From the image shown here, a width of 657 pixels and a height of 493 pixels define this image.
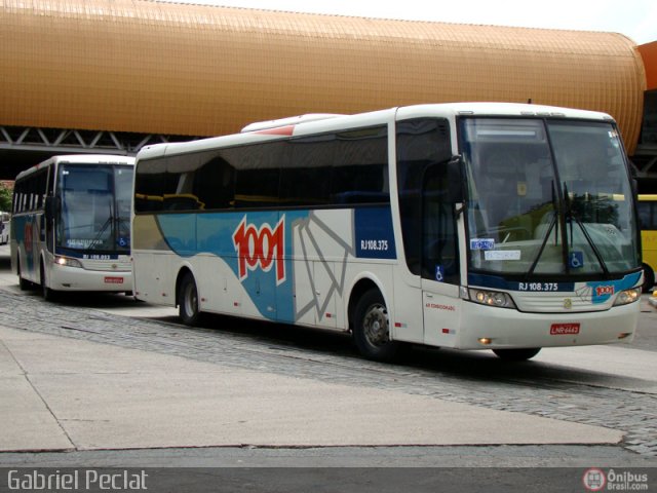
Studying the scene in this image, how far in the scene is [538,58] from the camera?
184 ft

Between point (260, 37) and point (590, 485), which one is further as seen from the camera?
point (260, 37)

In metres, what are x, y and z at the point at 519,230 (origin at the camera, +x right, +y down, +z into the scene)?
(2.02, -0.17, 11.91)

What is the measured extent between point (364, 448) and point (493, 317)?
13.3 ft

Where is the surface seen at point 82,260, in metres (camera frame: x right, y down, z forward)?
(-5.20, 0.29, 23.95)

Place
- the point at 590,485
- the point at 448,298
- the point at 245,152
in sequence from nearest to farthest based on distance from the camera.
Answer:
the point at 590,485 → the point at 448,298 → the point at 245,152

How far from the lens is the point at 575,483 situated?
7.02 meters

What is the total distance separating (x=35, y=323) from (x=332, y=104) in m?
37.5

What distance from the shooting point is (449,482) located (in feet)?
23.0

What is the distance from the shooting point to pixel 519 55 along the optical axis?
5594cm

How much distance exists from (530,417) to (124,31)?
150ft

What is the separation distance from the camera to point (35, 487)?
6699 mm

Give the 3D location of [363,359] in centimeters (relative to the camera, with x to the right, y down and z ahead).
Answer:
(44, 142, 1415)

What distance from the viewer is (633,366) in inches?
575

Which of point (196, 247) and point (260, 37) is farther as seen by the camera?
point (260, 37)

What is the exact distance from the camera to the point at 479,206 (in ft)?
39.1

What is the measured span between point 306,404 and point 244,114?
4512cm

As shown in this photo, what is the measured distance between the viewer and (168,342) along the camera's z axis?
15.7 metres

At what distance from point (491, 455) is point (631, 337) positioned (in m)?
5.25

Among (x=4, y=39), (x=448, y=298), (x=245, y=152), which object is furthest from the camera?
(x=4, y=39)

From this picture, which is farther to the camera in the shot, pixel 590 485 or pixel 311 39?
pixel 311 39

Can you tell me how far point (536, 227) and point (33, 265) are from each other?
1805 cm

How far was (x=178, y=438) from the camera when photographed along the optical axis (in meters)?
8.31
